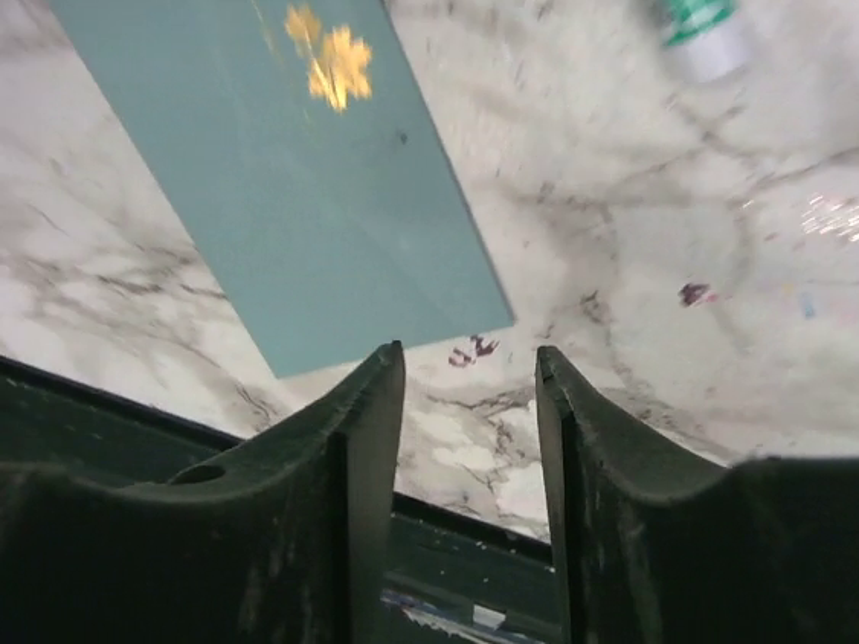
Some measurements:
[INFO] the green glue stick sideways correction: Right: 5.9 cm
